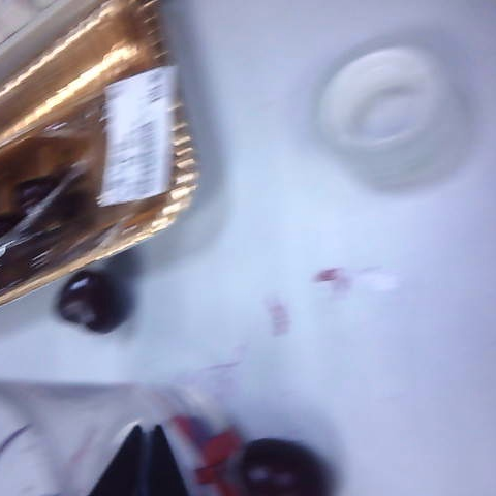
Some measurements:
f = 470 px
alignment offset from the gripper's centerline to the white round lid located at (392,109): Right: 78 mm, then up: 35 mm
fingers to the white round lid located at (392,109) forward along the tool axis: 109 mm
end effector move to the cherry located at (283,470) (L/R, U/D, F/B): Right: 36 mm, then down: 50 mm, then forward: 25 mm
